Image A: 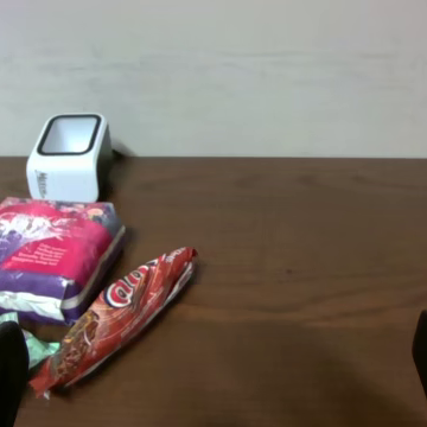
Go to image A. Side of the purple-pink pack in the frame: left.
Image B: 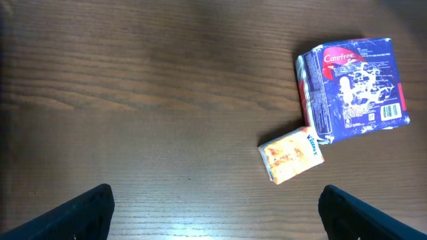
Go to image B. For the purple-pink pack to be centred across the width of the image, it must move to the left.
